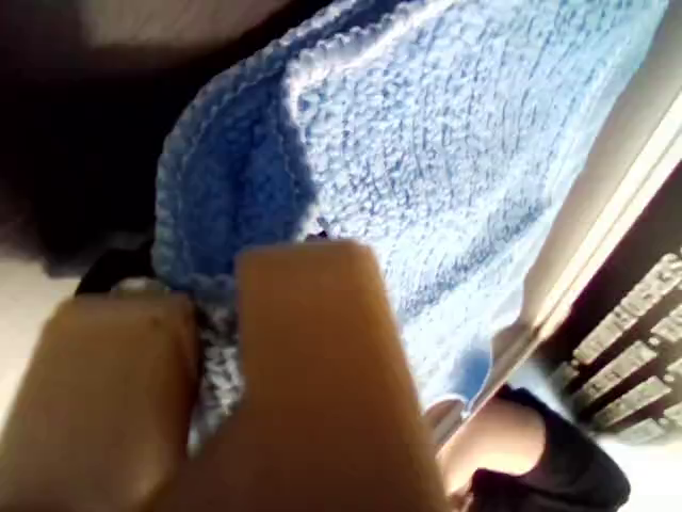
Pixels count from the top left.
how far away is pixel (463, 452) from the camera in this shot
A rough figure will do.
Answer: around 30 in
